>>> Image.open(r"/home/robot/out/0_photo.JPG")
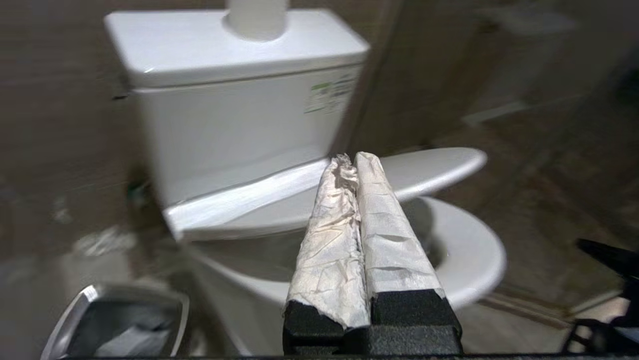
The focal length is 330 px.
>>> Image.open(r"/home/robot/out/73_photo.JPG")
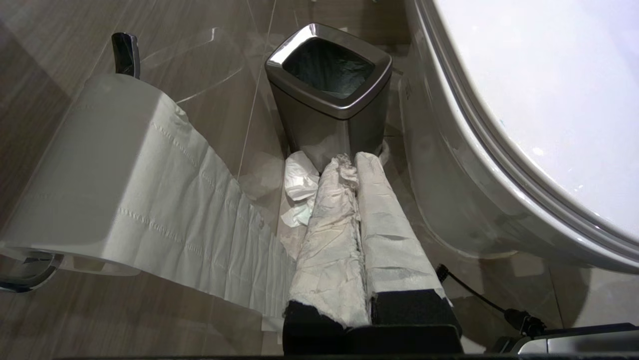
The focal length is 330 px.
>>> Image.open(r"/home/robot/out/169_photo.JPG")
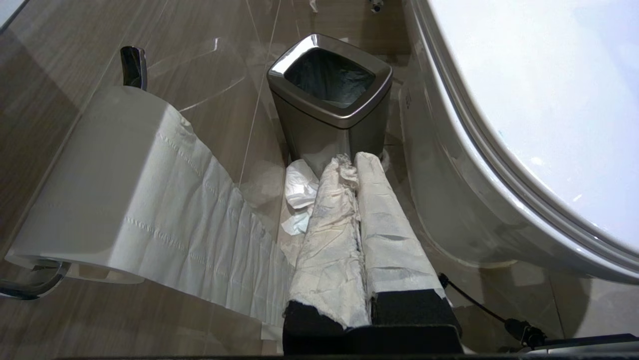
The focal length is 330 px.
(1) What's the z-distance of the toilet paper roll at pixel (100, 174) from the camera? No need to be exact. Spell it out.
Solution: Seventeen centimetres.
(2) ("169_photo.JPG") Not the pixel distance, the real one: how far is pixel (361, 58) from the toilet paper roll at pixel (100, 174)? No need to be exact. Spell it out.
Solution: Fifty-nine centimetres.
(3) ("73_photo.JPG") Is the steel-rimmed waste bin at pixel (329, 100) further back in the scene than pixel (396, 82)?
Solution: Nope.
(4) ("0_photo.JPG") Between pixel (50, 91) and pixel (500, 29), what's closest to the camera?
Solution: Pixel (50, 91).
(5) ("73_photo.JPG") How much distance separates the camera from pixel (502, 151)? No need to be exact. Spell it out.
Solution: Thirty-five centimetres.
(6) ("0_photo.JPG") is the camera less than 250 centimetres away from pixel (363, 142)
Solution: Yep.
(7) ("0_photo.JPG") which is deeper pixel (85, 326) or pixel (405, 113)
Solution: Pixel (405, 113).
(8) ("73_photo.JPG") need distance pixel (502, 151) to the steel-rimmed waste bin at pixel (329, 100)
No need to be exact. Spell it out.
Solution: Thirty-two centimetres.
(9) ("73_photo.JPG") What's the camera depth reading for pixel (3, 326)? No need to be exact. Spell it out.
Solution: Nineteen centimetres.
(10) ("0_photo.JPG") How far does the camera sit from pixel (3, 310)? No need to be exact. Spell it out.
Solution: Sixty-one centimetres.
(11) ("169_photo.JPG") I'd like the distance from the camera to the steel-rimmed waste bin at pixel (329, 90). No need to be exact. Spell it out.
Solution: Seventy-five centimetres.
